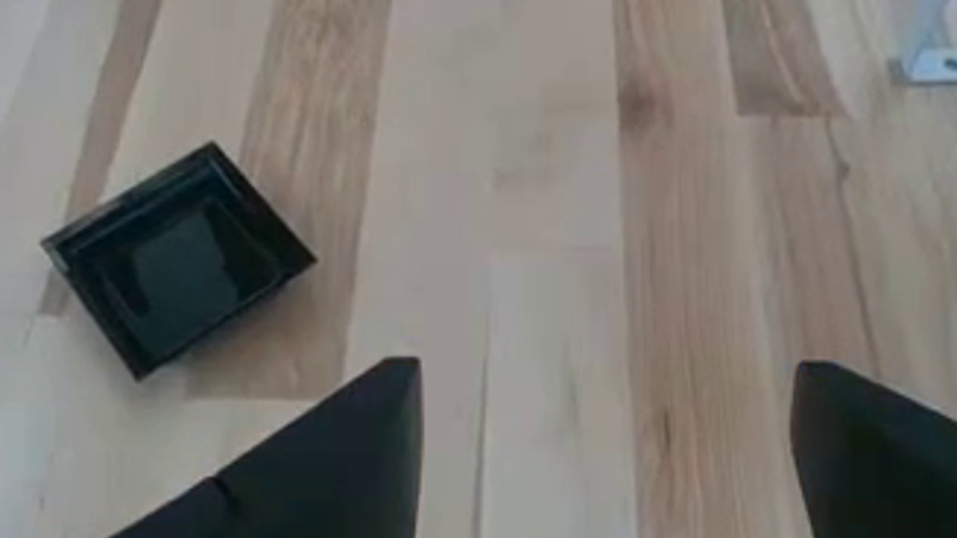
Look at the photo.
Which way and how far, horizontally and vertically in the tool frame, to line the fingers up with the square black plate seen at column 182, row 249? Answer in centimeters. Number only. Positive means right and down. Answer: (-11.9, 5.5)
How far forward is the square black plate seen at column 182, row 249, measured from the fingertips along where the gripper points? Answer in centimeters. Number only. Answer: 18.8
